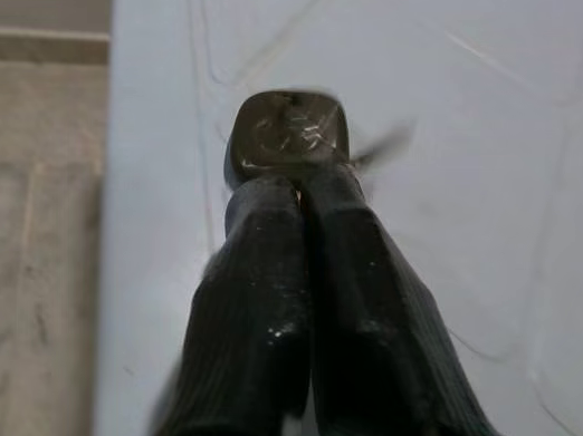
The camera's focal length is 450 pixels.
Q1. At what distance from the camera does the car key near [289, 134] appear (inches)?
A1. 4.9 in

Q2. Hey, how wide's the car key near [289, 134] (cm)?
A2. 3.5 cm

